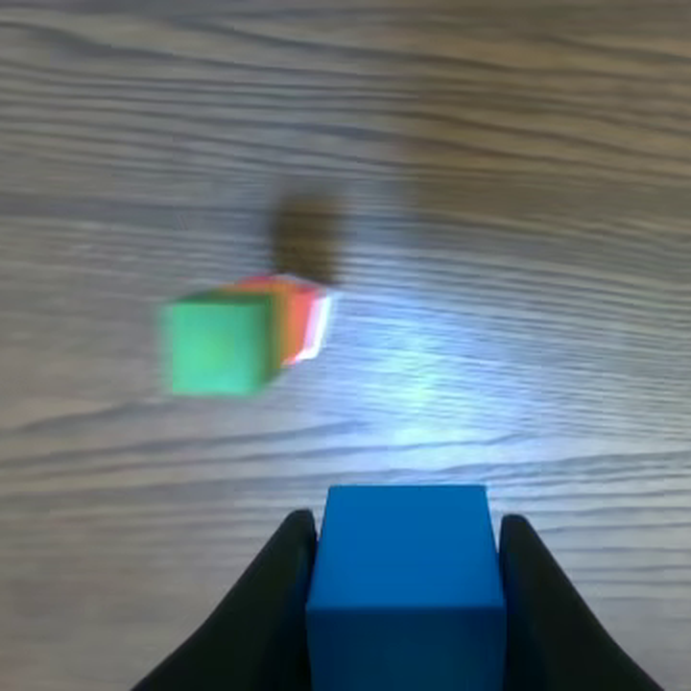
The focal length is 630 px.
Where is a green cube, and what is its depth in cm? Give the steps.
Position in the image: (219, 325)
Opposite edges: (167, 342), (277, 342)
Apparent size = 277 - 167 = 110 px
Real size ≈ 3.0 cm
Depth = focal length · real size / apparent size = 630 · 3.0 / 110 = 17.2 cm
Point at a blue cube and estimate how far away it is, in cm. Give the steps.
Position in the image: (407, 592)
Opposite edges: (311, 588), (501, 588)
Apparent size = 501 - 311 = 190 px
Real size ≈ 2.3 cm
Depth = focal length · real size / apparent size = 630 · 2.3 / 190 = 7.6 cm
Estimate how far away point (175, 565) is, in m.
0.31
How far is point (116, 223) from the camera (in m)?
0.27
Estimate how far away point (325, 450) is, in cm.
29.0
